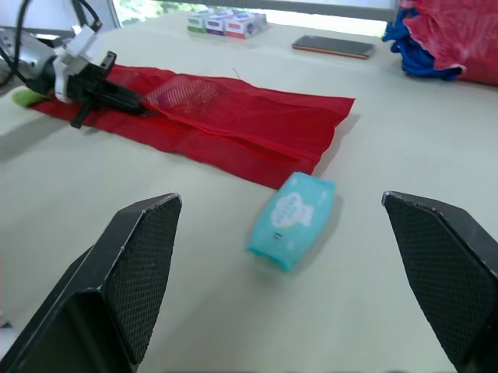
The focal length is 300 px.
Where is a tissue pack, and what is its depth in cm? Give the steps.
Location: (292, 220)
Edges: (267, 203), (321, 233)
Size in pixels = sqrt((321 - 267)^2 + (233 - 203)^2) = 62 px
Real size: about 5.2 cm
Depth = focal length * real size / size in pixels = 300 * 5.2 / 62 = 25.2 cm
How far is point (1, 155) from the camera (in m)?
0.384
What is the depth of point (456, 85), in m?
0.454
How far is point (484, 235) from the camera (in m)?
0.067
